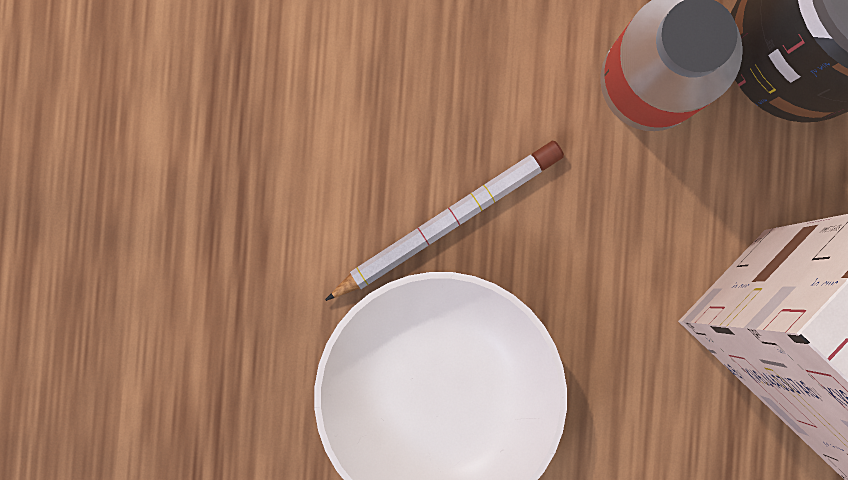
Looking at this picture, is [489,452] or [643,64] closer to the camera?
[643,64]

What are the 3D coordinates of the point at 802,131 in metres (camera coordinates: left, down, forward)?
(-0.180, -0.052, 0.641)

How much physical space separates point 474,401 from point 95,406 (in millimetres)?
179

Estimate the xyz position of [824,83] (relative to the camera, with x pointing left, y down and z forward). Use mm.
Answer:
(-163, -64, 547)

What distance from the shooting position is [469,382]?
63.2 cm

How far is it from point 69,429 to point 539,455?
0.221 metres

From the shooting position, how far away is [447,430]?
0.631 meters

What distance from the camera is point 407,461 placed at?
629 millimetres

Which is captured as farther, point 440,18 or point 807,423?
point 440,18

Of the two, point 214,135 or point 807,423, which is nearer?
point 807,423

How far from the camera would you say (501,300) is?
615 millimetres

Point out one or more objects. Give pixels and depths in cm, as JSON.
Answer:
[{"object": "pencil", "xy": [450, 219], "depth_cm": 63.0}]

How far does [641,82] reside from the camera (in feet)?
1.843

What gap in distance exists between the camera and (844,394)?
455 mm

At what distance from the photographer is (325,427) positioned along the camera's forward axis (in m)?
0.610

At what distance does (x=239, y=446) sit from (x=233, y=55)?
0.186 meters

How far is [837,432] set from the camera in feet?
1.751

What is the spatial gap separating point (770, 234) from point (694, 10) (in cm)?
13.2
